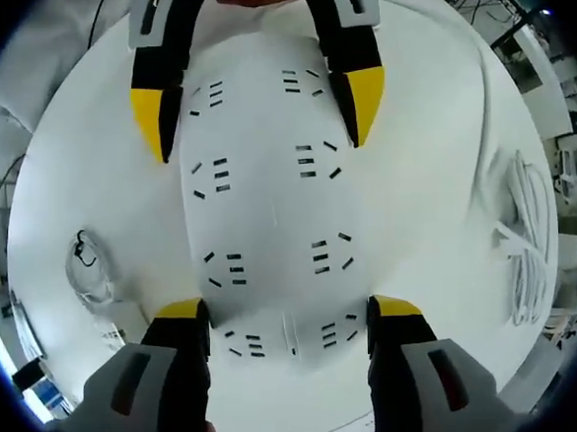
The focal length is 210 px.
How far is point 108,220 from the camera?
0.399 ft

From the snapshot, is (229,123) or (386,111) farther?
(386,111)

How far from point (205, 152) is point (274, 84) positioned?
50 mm

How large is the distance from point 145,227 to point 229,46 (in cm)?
13.2

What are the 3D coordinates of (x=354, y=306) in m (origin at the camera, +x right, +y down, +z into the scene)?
(0.036, 0.049, 0.102)

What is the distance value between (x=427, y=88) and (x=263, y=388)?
291 millimetres

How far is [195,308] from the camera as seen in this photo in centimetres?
8.9

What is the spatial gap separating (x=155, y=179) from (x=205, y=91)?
0.231 feet

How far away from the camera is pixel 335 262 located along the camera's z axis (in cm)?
10.0

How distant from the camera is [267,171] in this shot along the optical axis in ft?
0.301

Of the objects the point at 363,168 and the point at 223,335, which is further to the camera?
the point at 363,168

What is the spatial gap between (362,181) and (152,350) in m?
0.141

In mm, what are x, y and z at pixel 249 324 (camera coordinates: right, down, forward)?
(-20, 56, 97)

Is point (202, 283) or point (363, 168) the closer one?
point (202, 283)

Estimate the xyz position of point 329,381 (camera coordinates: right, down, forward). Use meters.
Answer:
(0.034, 0.137, 0.130)

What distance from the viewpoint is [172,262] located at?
0.407ft

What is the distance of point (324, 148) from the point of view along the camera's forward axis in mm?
98

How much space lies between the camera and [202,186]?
0.097m

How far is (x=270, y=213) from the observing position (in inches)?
3.75

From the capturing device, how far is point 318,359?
9.8 cm

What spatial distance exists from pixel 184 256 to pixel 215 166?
0.223 feet
